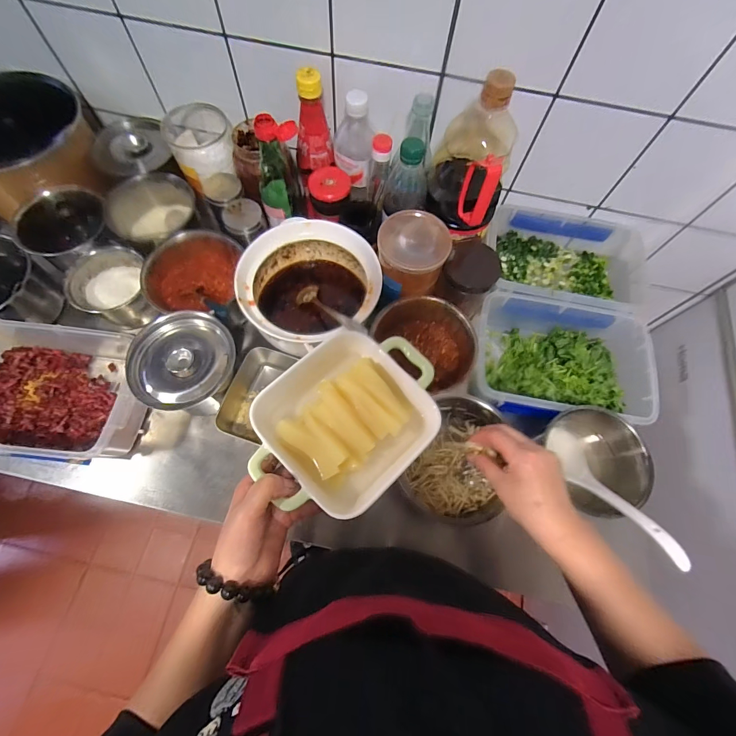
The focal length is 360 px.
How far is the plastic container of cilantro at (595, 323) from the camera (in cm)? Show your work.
Edge pixels: (472, 372), (657, 372)
Actual size across the line of sight ≈ 29.2 cm
Apparent size = 657 - 472 = 185 px
Depth = focal length · actual size / apparent size = 360 · 29.2 / 185 = 56.8 cm
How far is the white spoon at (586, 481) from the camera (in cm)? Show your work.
Edge pixels: (548, 429), (684, 572)
Actual size across the line of sight ≈ 25.6 cm
Apparent size = √((684 - 548)² + (572 - 429)²) = 197 px
Depth = focal length · actual size / apparent size = 360 · 25.6 / 197 = 46.8 cm
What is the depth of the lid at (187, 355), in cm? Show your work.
Edge pixels: (125, 359), (236, 359)
Actual size across the line of sight ≈ 15.0 cm
Apparent size = 236 - 125 = 111 px
Depth = focal length · actual size / apparent size = 360 · 15.0 / 111 = 48.6 cm
